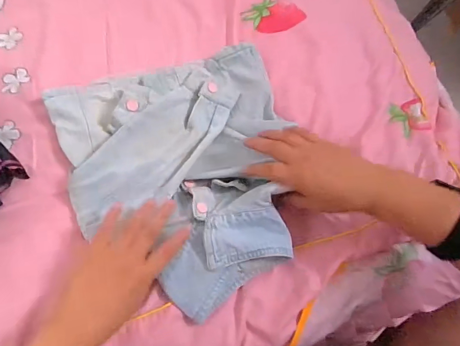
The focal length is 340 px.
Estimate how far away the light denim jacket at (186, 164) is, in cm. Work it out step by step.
Edges: (143, 72), (203, 321)
True span ~ 33.2 cm
Span in the image = sqrt((203 - 143)**2 + (321 - 72)**2) = 256 px
Distance = focal length * true span / span in the image = 340 * 33.2 / 256 = 44.1 cm
